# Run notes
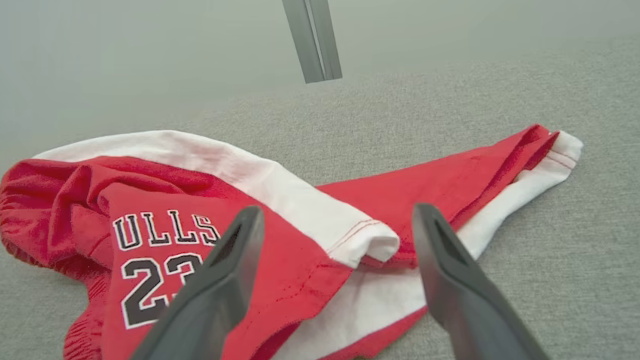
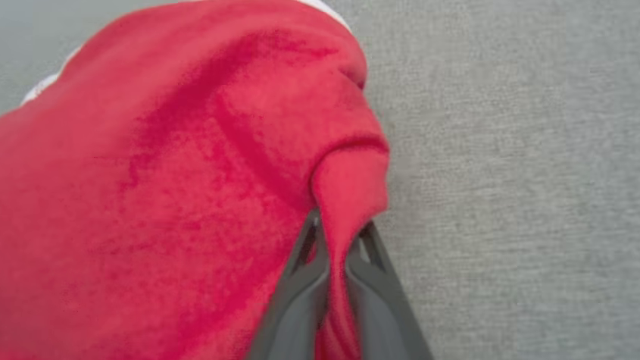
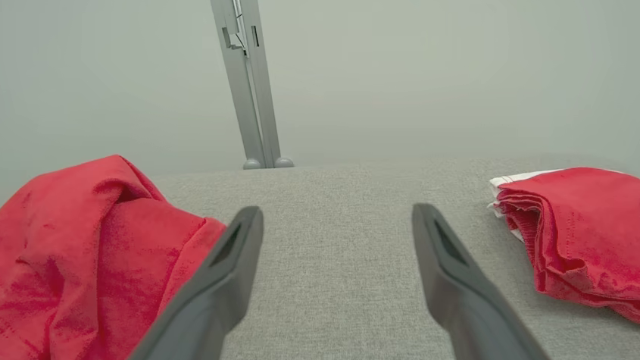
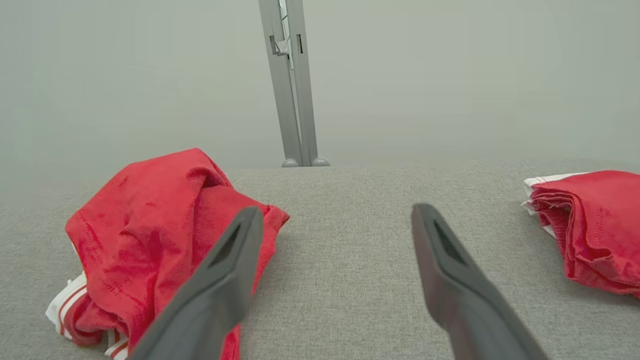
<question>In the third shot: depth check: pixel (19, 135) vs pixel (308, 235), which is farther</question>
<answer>The farther one is pixel (19, 135).</answer>
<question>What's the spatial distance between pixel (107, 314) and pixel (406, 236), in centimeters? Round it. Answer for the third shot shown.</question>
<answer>Roughly 24 centimeters in a straight line.</answer>
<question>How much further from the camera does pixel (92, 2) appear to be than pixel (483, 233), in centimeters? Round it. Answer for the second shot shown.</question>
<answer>That's about 19 centimeters.</answer>
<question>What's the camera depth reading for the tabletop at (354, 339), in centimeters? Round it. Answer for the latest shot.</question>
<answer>27 centimeters.</answer>
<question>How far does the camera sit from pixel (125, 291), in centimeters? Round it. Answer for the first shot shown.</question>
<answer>Its depth is about 16 centimeters.</answer>
